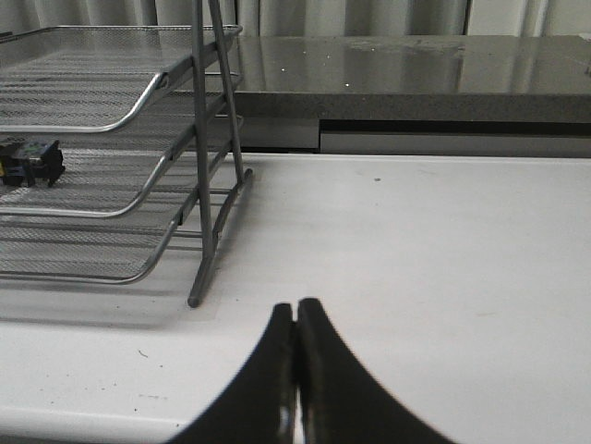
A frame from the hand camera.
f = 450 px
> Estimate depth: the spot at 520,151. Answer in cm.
66.8cm.
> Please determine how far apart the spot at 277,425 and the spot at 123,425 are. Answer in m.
0.277m.
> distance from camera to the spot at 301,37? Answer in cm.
113.6cm.
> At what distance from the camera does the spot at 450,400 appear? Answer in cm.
30.7cm.
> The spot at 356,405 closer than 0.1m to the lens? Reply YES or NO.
YES.
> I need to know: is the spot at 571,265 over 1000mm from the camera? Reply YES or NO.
NO.
